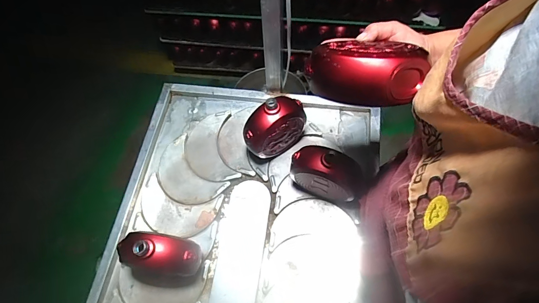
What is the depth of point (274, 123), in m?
0.642
